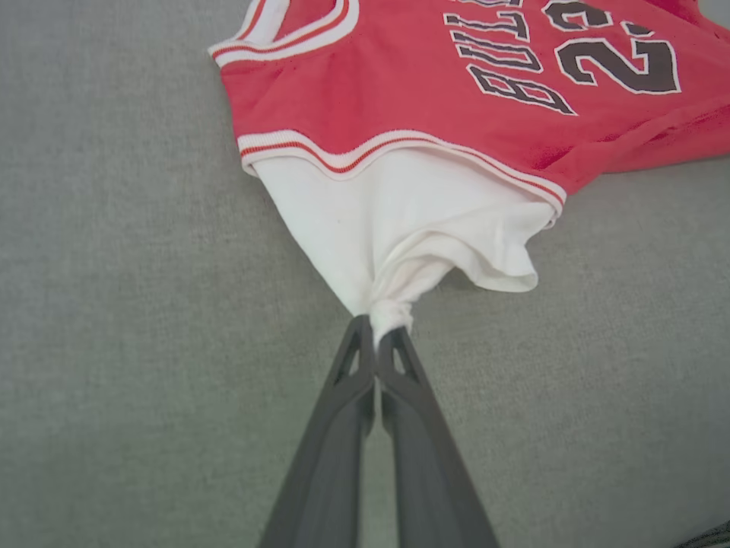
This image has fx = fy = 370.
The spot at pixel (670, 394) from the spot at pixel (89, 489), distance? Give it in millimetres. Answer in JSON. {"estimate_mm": 259}
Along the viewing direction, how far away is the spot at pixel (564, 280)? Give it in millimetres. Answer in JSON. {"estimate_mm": 183}
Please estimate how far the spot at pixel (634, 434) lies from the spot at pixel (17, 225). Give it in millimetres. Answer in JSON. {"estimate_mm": 296}
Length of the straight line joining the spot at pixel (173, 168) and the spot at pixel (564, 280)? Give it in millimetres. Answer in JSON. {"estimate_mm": 198}
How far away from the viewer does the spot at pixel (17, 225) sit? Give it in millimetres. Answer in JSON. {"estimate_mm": 160}
